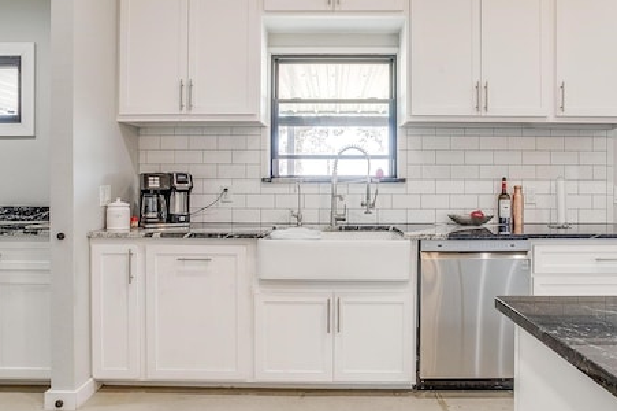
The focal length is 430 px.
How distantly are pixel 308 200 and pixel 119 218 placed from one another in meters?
1.17

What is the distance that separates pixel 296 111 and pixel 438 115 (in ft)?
3.38

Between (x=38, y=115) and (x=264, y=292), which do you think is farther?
(x=38, y=115)

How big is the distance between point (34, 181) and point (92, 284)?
116 cm

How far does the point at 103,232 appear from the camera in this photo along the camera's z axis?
243 cm

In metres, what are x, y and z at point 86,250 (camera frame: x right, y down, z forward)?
(-1.20, 0.24, 2.44)

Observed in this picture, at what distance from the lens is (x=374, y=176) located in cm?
298

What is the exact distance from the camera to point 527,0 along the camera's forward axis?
2468 millimetres

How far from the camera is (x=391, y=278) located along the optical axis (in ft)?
7.45

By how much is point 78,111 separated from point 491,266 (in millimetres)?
2351

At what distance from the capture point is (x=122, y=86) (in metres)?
2.69

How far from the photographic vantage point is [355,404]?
2.29 m

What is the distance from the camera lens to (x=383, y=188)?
9.64 feet

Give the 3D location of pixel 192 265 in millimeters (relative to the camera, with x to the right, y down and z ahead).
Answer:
(-631, 324, 2418)

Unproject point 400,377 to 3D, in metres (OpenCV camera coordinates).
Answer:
(0.50, 0.93, 2.33)

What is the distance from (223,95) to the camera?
266cm

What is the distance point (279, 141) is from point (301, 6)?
0.91 m

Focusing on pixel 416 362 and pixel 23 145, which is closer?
pixel 416 362

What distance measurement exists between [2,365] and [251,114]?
1.95 m

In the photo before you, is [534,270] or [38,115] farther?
[38,115]

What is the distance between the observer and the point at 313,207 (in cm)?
298
